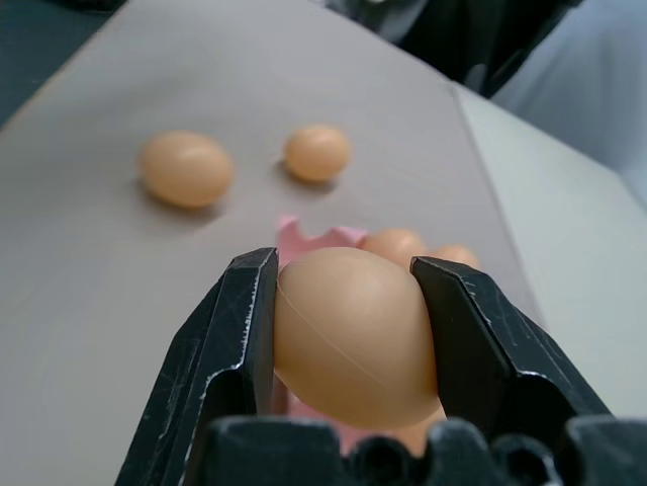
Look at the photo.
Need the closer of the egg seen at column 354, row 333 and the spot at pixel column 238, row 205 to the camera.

The egg seen at column 354, row 333 is closer.

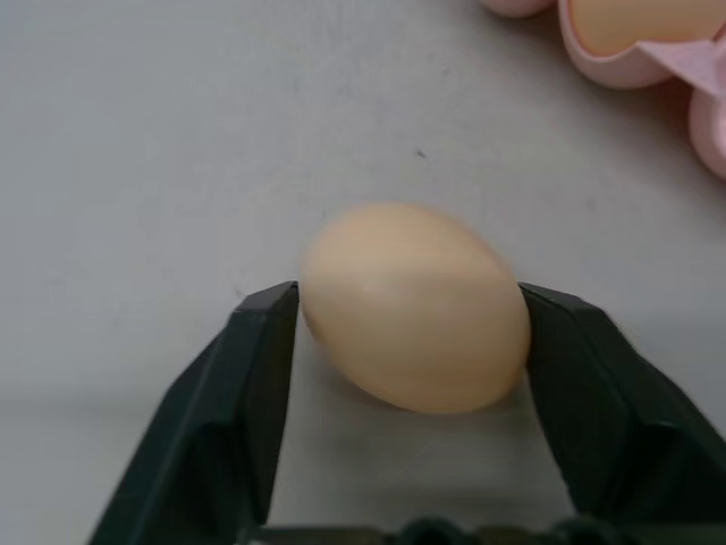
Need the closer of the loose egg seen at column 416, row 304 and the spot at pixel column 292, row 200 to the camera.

The loose egg seen at column 416, row 304 is closer.

